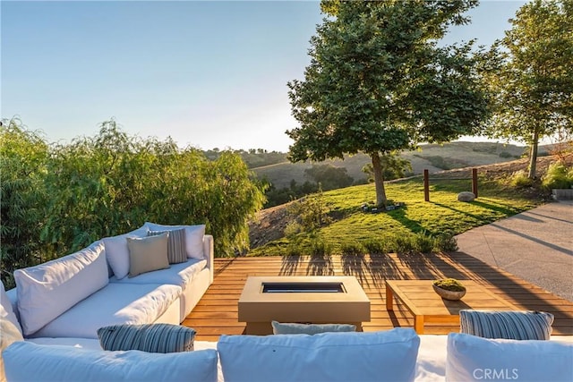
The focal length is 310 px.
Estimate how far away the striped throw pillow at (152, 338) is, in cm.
121.6
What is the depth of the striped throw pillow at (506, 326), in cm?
127.5
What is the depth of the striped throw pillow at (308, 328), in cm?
125.4
